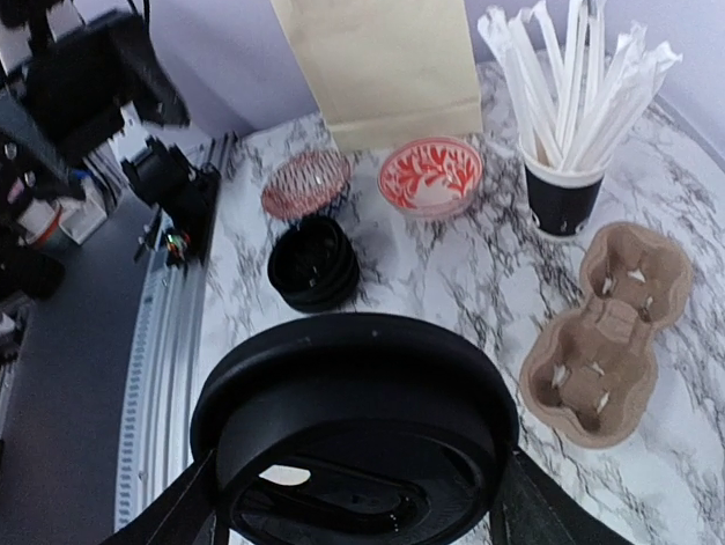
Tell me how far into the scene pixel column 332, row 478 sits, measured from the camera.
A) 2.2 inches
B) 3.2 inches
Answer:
B
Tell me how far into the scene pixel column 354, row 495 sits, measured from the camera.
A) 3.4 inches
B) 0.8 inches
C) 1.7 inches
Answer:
A
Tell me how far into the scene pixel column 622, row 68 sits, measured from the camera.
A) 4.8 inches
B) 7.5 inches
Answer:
B
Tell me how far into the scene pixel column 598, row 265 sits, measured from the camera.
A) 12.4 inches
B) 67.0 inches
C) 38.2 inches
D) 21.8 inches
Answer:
A
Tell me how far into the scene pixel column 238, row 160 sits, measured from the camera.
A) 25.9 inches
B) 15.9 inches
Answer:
A
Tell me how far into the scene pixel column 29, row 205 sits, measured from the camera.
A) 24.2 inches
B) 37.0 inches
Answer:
A
